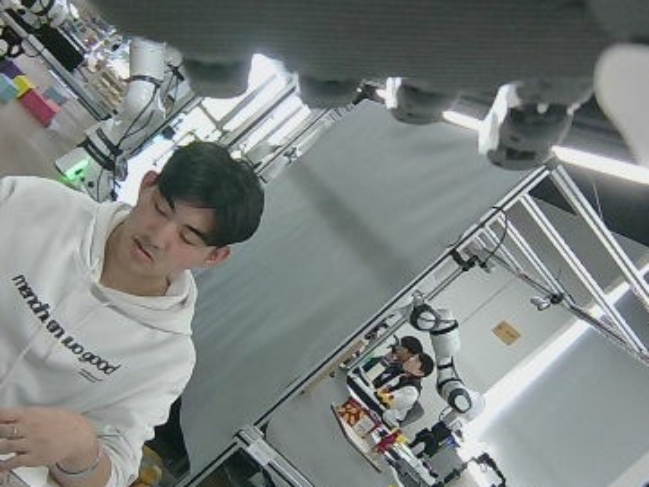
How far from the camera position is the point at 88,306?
147.7 centimetres

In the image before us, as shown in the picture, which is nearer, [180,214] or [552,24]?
[552,24]

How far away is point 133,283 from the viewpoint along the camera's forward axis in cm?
149.5

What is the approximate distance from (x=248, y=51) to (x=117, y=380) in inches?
56.91

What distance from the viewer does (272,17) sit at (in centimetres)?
10.0

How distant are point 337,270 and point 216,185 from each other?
151.9 centimetres

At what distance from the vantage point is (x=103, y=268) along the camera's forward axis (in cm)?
150.5

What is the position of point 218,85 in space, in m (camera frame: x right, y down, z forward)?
(-0.018, -0.026, 0.140)

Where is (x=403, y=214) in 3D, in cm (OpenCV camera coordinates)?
(27.6, -10.0, 290.0)

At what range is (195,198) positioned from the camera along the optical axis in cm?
142.3

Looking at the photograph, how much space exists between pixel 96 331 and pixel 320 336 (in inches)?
48.33

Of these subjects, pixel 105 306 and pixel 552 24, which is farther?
pixel 105 306

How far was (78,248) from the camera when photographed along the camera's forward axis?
150.1 cm

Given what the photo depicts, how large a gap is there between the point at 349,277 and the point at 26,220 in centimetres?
145.8

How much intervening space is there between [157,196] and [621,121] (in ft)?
4.60

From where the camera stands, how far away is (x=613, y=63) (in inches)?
3.41

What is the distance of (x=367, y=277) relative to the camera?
2717mm

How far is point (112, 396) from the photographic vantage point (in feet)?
4.86

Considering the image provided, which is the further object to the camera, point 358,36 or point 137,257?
point 137,257

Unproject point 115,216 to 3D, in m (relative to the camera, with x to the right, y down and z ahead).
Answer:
(-0.384, -0.049, 1.550)

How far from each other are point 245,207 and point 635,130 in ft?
4.54
